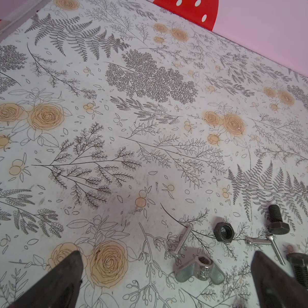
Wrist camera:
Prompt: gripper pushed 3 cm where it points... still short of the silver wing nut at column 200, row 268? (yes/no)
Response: yes

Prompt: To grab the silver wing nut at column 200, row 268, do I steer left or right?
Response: right

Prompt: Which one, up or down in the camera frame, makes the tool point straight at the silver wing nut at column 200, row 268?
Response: down

